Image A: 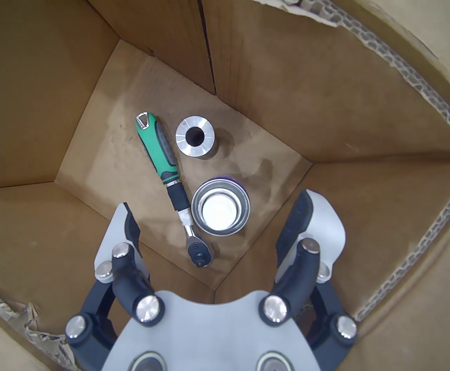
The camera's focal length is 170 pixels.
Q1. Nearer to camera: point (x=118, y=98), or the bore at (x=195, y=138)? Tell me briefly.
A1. That would be the bore at (x=195, y=138).

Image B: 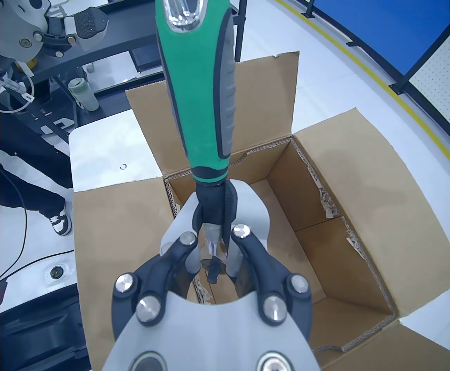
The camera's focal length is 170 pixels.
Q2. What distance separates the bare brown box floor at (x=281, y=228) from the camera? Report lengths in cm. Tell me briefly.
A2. Estimated at 38.2 cm.

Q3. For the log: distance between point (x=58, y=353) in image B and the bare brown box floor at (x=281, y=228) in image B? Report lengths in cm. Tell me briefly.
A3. About 86.6 cm apart.

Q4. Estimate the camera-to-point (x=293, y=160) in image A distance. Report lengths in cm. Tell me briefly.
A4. Roughly 20.2 cm from the viewpoint.

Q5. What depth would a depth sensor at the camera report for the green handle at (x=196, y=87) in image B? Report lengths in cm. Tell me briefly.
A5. It's about 6.2 cm away.

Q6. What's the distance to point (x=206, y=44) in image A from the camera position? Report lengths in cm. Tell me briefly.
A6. Its depth is about 10.8 cm.

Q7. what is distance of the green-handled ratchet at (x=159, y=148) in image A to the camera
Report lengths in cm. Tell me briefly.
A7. It's 19.5 cm away.

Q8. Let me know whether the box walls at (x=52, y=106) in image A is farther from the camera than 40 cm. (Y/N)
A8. N

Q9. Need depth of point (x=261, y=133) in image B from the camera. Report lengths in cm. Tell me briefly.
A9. Point (x=261, y=133) in image B sits about 27.3 cm away.

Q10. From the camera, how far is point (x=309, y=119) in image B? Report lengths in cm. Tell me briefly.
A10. 131.2 cm.

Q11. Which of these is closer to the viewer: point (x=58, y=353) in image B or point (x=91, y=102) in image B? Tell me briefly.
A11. Going with point (x=58, y=353) in image B.

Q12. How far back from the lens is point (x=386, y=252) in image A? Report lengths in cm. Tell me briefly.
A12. Looks like 7.4 cm.

